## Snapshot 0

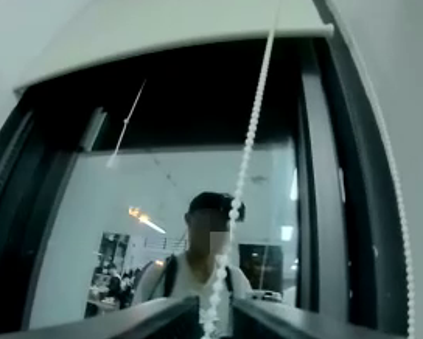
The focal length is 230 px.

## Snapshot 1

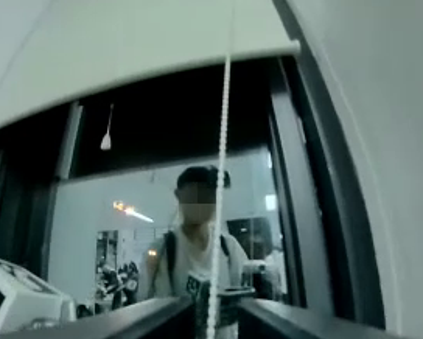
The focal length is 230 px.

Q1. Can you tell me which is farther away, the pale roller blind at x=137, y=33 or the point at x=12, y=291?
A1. The pale roller blind at x=137, y=33

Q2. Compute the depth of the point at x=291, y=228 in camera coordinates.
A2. 318 mm

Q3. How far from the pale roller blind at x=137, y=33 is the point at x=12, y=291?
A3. 499 mm

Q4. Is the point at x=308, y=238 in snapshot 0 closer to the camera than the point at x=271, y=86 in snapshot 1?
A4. Yes

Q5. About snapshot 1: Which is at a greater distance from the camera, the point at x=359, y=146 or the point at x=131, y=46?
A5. The point at x=131, y=46

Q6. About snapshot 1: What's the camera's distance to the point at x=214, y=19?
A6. 420 mm

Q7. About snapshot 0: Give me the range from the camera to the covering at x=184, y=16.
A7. 486 mm

